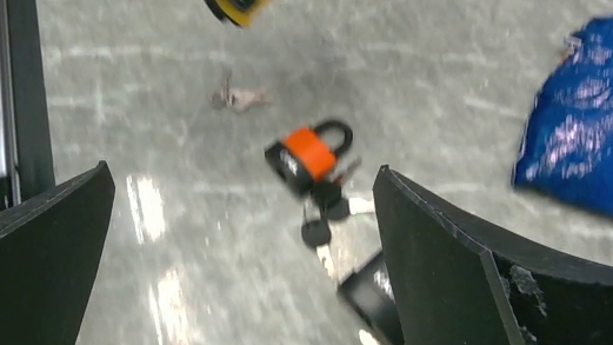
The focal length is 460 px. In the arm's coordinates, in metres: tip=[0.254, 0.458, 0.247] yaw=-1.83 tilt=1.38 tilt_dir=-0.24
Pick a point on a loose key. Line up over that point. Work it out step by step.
Loose key: at (240, 94)
Where the gripper would land: (288, 291)
Gap right in the picture ≈ -0.040 m
Gap up in the picture ≈ 0.173 m
Picture right, in the arm's axes = (cos(yaw), sin(yaw)) = (cos(-1.83), sin(-1.83)) = (-0.256, -0.967)
Picture up, in the arm's axes = (-sin(yaw), cos(yaw)) = (0.967, -0.256)
Move = gap right × picture right + gap up × picture up = -0.040 × (-0.256, -0.967) + 0.173 × (0.967, -0.256) = (0.178, -0.006) m
Goal = tip + move = (0.254, 0.458) + (0.178, -0.006) = (0.432, 0.452) m
Distance to move = √(0.178² + (-0.006)²) = 0.178 m
Lined up already (within 0.02 m)? 0.178 ≥ 0.02, so no
